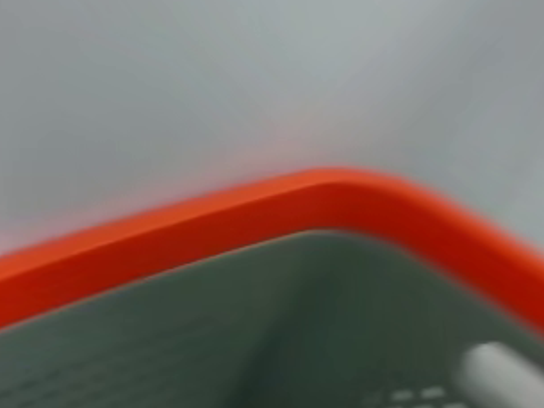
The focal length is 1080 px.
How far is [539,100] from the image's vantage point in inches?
20.96

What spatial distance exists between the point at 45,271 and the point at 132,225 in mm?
37

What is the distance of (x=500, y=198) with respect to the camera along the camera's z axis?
569mm

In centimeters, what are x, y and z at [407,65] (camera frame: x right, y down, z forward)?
(5.2, -5.4, 43.0)

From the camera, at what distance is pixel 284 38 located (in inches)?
14.38

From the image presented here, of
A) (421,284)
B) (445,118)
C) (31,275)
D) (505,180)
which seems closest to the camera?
(31,275)

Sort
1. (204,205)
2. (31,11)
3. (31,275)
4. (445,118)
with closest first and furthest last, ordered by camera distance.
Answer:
(31,11) → (31,275) → (204,205) → (445,118)

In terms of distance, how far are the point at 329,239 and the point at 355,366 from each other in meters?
0.062

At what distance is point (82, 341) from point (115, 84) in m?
0.094

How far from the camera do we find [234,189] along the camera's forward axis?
1.266 feet

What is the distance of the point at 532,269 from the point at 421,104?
0.095 metres

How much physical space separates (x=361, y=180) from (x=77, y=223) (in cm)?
11.6

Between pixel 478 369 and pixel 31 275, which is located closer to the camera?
pixel 31 275

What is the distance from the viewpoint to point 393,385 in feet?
1.462

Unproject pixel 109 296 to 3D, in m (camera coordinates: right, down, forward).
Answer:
(-0.054, 0.031, 0.358)

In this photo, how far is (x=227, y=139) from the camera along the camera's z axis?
375 millimetres

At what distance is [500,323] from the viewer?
40.6 centimetres

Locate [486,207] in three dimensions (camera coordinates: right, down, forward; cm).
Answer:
(10.7, 0.2, 56.2)

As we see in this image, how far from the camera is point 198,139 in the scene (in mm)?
364

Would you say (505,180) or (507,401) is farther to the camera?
(505,180)

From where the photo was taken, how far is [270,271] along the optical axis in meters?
0.413

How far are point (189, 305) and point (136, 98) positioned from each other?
94 millimetres

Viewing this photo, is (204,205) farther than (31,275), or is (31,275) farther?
(204,205)
